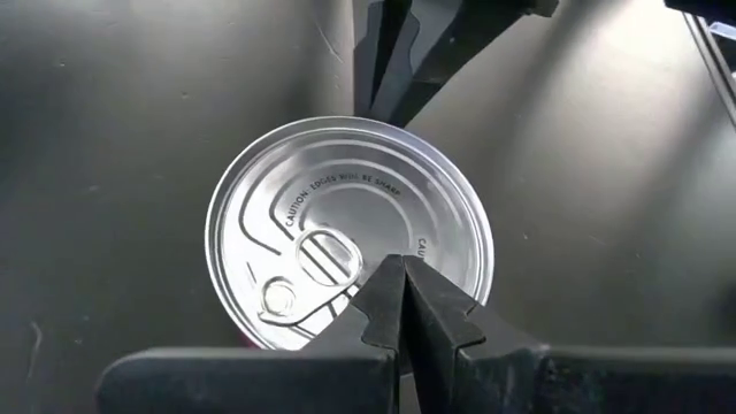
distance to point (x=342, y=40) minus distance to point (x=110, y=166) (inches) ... 1.7
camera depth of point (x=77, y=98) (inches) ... 4.9
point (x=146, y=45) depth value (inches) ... 5.5
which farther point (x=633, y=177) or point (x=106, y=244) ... point (x=633, y=177)
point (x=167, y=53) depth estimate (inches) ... 5.5
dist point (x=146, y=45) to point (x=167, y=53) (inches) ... 0.3
